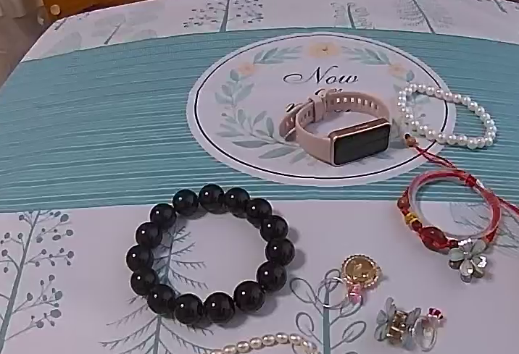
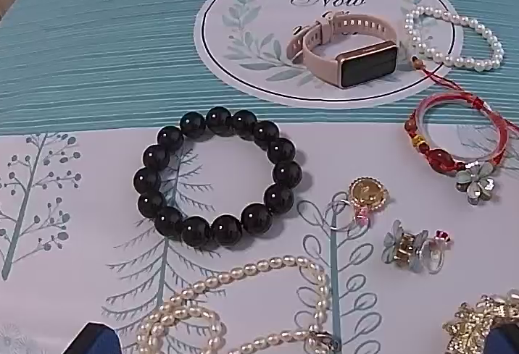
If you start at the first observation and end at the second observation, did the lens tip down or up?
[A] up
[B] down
B
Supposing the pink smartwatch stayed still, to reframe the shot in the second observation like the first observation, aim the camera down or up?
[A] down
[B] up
B
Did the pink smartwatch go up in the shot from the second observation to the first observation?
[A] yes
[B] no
B
